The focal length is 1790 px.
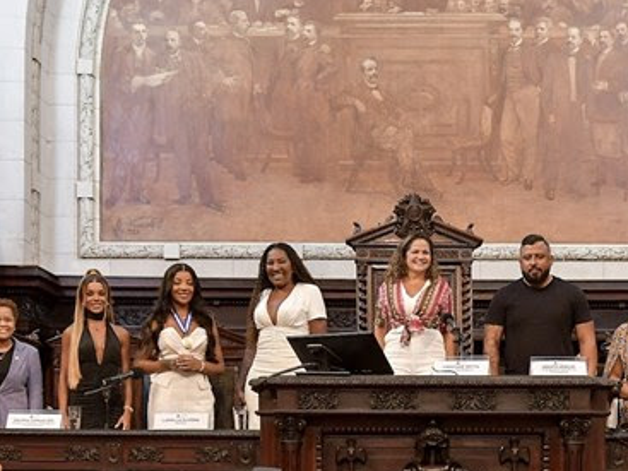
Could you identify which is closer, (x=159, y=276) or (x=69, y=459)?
(x=69, y=459)

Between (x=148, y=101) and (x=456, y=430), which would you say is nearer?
(x=456, y=430)

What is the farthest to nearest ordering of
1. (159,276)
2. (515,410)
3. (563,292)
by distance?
(159,276), (563,292), (515,410)

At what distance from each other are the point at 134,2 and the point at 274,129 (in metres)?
1.85

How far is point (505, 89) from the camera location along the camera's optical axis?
16793 mm

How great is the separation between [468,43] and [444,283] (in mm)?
7484

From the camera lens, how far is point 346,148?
16734 mm

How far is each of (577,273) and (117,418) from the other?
729cm

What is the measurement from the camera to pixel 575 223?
1661 centimetres

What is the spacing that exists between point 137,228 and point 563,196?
3.99 meters

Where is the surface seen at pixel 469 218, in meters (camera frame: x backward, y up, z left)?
(-16.61, 0.16, -1.45)

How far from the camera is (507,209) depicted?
654 inches

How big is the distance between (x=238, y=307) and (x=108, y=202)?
167cm

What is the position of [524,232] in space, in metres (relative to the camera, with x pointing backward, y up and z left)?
(-16.60, 0.03, -1.96)

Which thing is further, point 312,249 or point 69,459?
point 312,249

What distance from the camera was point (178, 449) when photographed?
919 cm

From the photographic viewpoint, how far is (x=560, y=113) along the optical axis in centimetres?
1673

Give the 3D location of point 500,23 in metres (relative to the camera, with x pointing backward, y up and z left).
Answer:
(-16.87, 2.01, -1.76)

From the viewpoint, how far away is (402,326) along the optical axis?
9575mm

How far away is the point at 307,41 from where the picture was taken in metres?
16.9

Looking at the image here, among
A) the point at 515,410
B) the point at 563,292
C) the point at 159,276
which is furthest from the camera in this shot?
the point at 159,276

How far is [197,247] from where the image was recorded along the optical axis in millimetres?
16619

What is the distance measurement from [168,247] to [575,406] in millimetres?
8963
